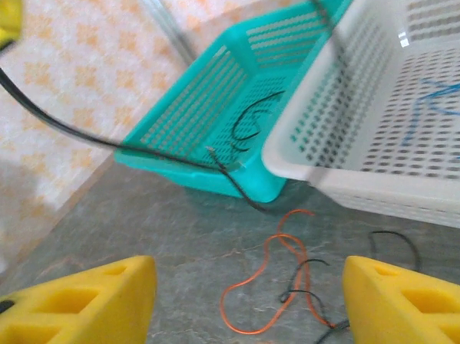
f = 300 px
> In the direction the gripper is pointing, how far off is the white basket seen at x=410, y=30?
Still 0.381 meters.
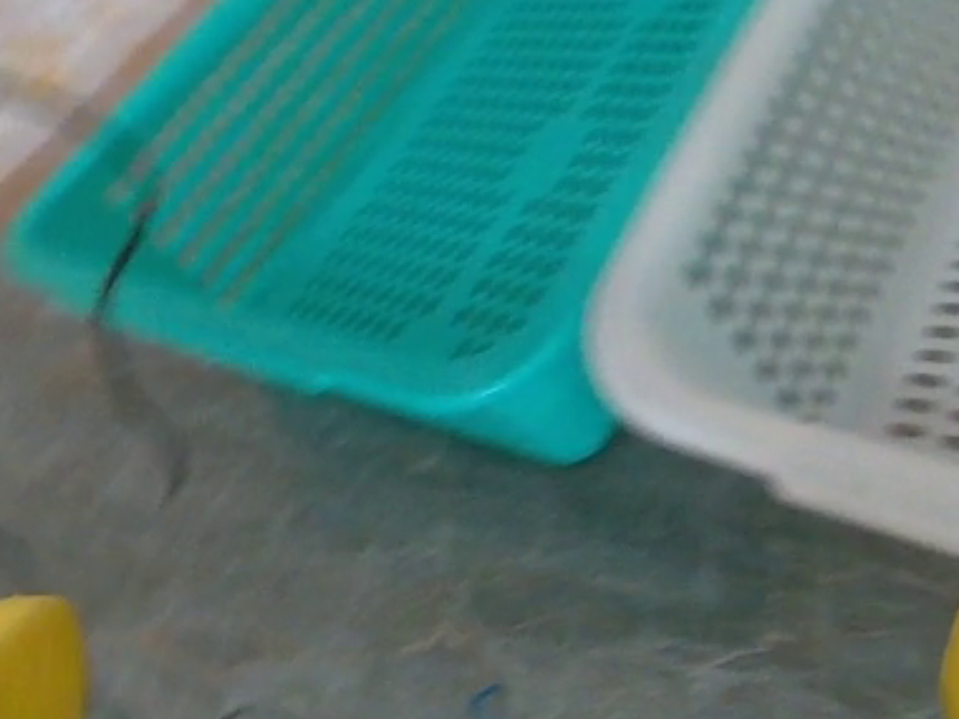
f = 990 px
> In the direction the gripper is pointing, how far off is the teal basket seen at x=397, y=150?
Still 0.406 meters.
